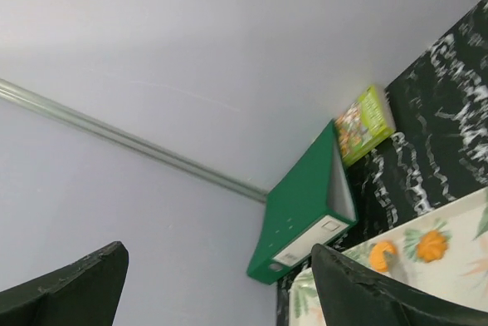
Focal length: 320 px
The range from the camera to the floral tray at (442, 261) is 424 mm.
The side-to-side move that centers the gripper on the floral tray is 292 mm to the right.
